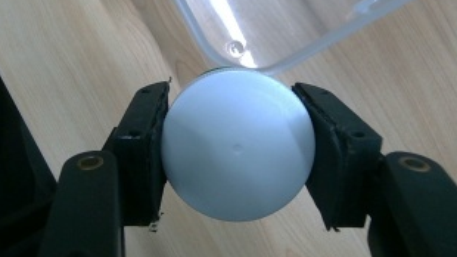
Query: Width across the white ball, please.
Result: ~38 mm
